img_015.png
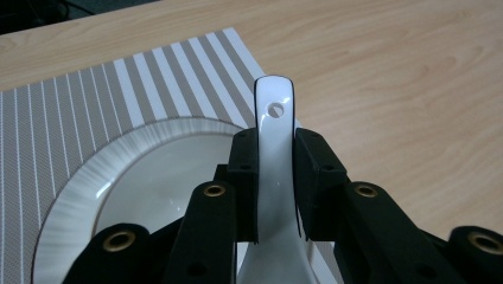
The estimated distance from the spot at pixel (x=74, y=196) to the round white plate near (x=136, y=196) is 4.4 centimeters.
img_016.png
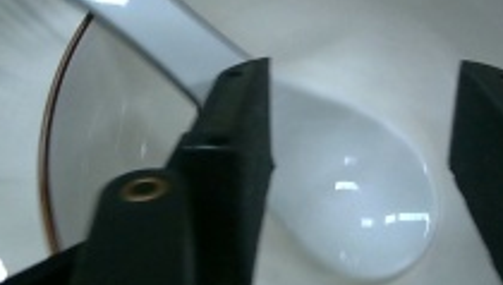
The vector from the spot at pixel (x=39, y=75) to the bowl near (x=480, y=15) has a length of 14.1 centimeters.
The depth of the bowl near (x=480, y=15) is 13.6 centimeters.
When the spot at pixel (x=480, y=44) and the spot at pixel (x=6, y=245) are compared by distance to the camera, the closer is the spot at pixel (x=480, y=44).
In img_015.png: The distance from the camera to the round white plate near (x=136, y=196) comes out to 20.9 centimeters.
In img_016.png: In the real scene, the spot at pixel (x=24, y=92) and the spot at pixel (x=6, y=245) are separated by 4.8 centimeters, point to point.
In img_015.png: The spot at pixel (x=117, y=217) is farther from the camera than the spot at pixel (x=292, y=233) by 11.1 centimeters.
